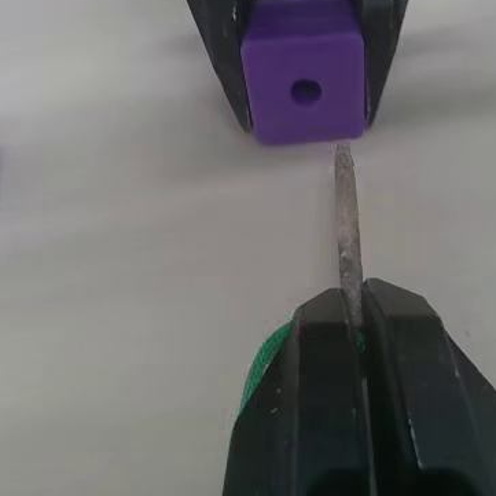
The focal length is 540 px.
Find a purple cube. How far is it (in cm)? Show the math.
Position in the image: (301, 41)
Edges: (245, 72), (364, 62)
Apparent span = √((364 − 245)² + (72 − 62)²) = 119 px
Real span ≈ 2.8 cm
Depth = focal length × real span ÷ apparent span = 540 × 2.8 ÷ 119 = 12.7 cm
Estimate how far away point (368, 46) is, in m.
0.130
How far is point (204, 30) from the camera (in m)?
0.134
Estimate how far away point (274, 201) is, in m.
0.130
